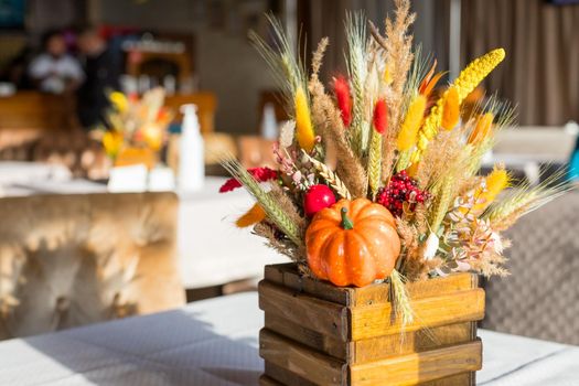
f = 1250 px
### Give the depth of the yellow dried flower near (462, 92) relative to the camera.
Roughly 1080 mm

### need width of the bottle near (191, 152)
Roughly 53 mm

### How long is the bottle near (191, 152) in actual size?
Roughly 189 mm

